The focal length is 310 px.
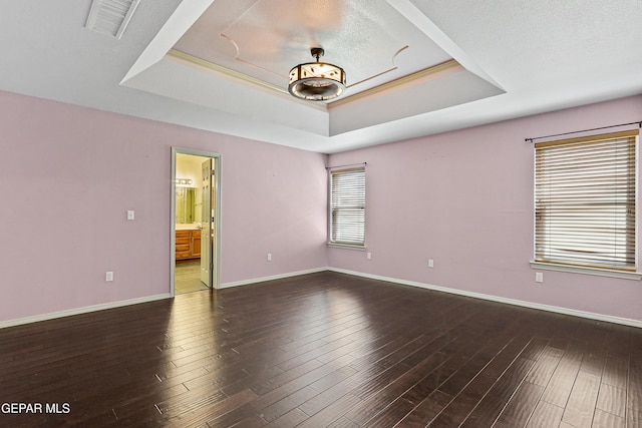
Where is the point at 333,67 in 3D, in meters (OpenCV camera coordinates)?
(0.12, -1.45, 3.06)

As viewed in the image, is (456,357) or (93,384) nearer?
(93,384)

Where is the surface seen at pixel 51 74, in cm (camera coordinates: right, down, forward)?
(-255, -132, 292)

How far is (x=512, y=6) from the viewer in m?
1.97

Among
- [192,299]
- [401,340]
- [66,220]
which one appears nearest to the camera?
[401,340]

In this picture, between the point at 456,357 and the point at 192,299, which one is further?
the point at 192,299

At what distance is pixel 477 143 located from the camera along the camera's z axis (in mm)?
4496

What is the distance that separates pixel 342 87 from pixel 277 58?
0.87 meters

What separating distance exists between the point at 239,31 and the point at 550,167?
3.96m

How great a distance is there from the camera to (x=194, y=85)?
361 cm

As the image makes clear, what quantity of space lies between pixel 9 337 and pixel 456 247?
5.42 meters

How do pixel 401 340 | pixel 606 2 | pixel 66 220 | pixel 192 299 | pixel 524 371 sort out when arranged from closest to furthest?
pixel 606 2 → pixel 524 371 → pixel 401 340 → pixel 66 220 → pixel 192 299

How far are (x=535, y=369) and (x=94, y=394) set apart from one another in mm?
3203

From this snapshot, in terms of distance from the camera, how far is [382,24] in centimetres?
282

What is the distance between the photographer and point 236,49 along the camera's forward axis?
3.29 meters

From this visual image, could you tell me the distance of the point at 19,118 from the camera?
3365mm

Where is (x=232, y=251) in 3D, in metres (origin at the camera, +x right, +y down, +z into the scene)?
(-1.48, 0.62, 5.14)

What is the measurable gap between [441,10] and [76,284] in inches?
182

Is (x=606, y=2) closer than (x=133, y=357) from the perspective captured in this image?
Yes

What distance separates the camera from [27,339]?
116 inches

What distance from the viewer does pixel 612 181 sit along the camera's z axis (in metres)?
3.48

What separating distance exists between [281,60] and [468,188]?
319 cm

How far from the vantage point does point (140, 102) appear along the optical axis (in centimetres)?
364
